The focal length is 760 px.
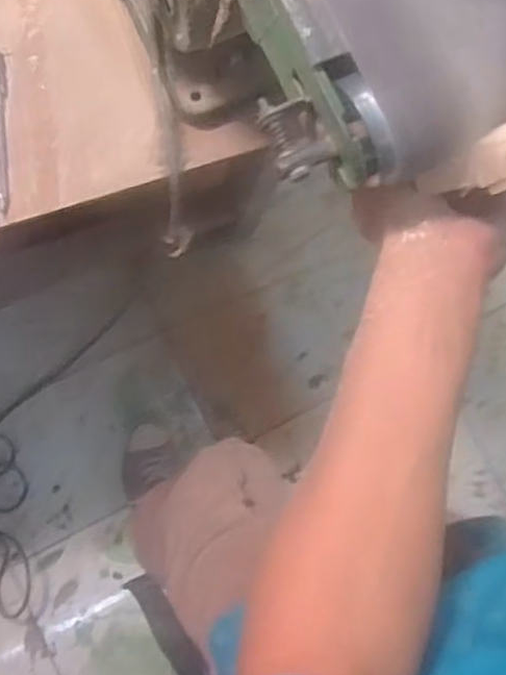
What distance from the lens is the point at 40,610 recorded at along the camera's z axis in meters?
1.228

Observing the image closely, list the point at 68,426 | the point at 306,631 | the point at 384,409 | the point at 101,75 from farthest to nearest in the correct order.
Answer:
the point at 68,426, the point at 101,75, the point at 384,409, the point at 306,631

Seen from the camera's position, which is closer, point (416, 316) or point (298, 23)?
point (298, 23)

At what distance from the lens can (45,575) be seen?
1.234 meters

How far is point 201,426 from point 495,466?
509 mm

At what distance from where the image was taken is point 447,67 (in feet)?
1.161

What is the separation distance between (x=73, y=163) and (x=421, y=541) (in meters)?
0.400

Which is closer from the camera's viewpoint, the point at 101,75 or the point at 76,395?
the point at 101,75

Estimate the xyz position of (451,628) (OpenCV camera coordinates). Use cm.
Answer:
(10.3, 15.1, 42.0)

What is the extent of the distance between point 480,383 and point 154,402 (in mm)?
563

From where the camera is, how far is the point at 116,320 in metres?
1.306

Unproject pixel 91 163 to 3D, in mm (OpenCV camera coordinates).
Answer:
(-134, -144, 607)

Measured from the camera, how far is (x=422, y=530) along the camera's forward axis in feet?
1.263

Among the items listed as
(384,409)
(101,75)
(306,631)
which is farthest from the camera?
(101,75)

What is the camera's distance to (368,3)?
35.8 cm

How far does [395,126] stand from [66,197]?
33.6cm

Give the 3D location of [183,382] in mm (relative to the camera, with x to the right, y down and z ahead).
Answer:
(-121, 76, 1308)

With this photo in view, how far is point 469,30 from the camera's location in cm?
34.9

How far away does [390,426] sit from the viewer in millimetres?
388

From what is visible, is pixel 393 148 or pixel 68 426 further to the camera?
pixel 68 426

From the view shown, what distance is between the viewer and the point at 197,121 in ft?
2.005

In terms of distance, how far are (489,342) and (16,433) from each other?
0.827 metres

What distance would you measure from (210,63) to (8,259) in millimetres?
762
